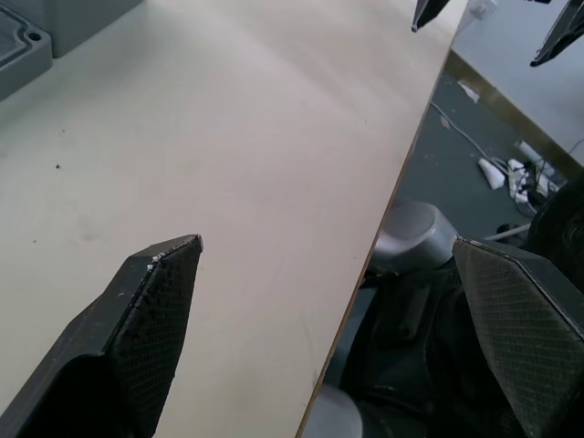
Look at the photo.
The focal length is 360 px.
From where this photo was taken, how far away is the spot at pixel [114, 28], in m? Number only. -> 0.196
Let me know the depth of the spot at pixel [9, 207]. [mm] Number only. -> 136
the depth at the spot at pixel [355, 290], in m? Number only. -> 0.191
